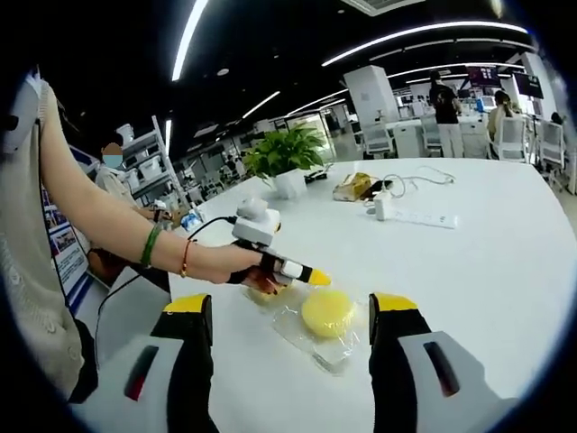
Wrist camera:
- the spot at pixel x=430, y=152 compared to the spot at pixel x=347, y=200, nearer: spot at pixel x=347, y=200
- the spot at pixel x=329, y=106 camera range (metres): 4.952
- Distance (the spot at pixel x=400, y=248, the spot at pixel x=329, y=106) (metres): 5.714
